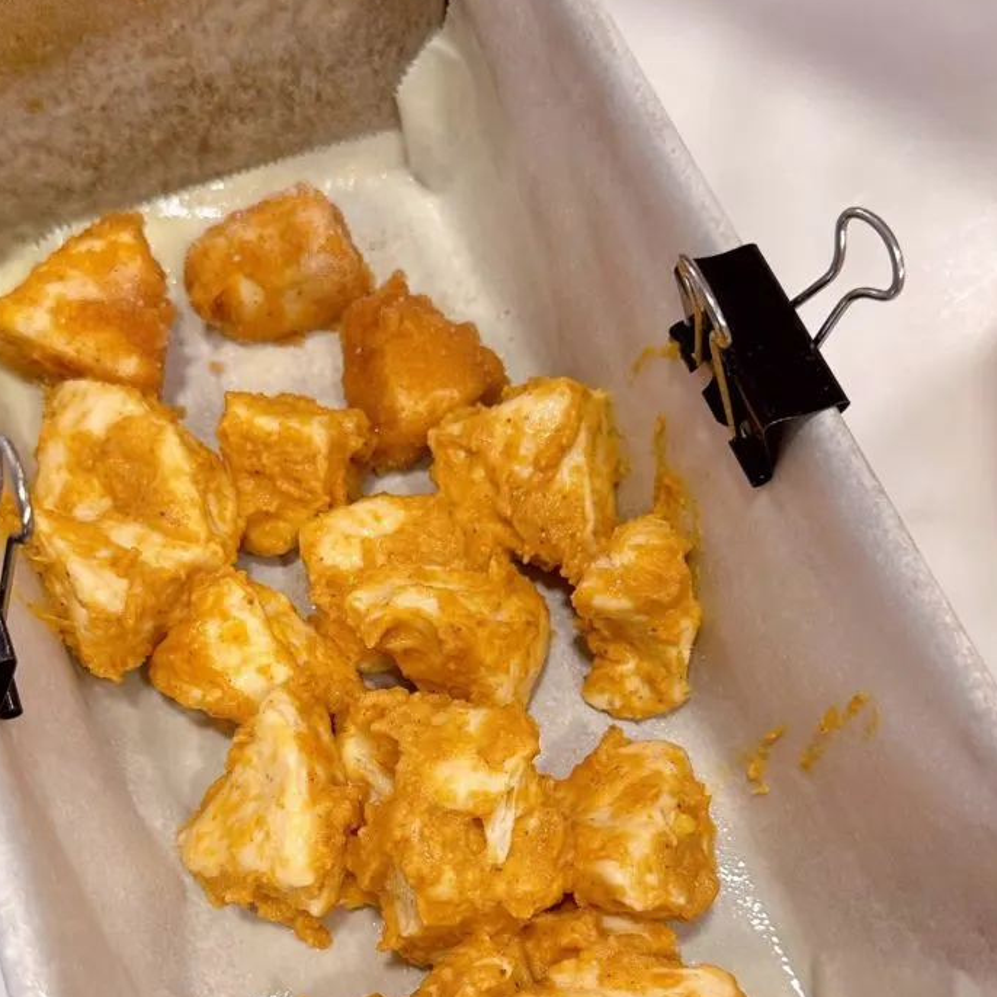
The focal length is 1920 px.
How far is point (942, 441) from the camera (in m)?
0.338
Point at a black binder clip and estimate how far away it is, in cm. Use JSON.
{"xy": [766, 343], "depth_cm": 27.4}
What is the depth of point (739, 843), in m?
0.313
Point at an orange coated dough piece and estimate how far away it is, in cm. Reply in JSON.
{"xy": [121, 522], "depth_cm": 31.2}
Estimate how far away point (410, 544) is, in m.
0.320
